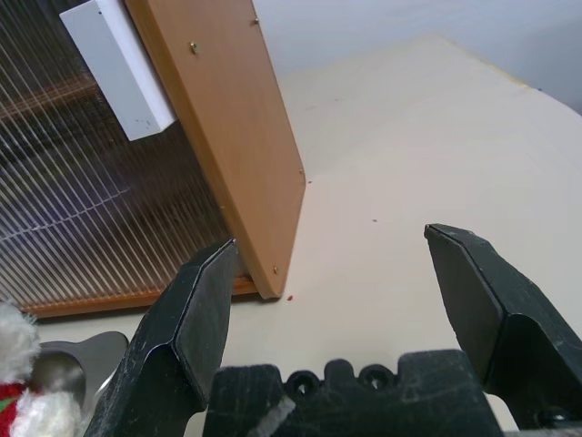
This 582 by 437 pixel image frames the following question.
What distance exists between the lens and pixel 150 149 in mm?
175

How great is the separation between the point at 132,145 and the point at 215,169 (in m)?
0.046

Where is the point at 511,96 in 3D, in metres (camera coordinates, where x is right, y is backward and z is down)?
(0.234, -0.369, -0.127)

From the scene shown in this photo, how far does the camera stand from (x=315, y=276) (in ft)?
0.712

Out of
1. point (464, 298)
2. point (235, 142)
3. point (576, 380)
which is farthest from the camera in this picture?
point (235, 142)

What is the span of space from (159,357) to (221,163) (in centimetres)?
11.8

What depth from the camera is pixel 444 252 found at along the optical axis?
0.092m

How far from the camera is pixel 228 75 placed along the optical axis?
200 mm

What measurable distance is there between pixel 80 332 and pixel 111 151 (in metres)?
0.140

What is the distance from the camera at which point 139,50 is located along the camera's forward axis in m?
0.141

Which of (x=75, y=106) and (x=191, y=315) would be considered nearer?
(x=191, y=315)

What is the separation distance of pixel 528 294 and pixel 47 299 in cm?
28.5

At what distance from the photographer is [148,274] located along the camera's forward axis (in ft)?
0.741

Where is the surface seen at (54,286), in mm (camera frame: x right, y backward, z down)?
(-160, -241, 47)

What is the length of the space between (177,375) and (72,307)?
222 mm

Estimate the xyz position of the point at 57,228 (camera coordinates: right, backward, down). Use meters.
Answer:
(-0.139, -0.213, 0.007)

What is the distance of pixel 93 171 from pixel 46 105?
3.7cm

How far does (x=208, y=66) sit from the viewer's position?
0.176 m

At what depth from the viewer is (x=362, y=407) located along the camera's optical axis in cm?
5.5

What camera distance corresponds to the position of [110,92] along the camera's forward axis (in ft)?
0.499

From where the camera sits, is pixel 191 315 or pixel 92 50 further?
pixel 92 50

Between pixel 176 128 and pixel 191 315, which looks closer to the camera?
pixel 191 315

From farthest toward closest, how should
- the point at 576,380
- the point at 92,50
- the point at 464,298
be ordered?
the point at 92,50
the point at 464,298
the point at 576,380
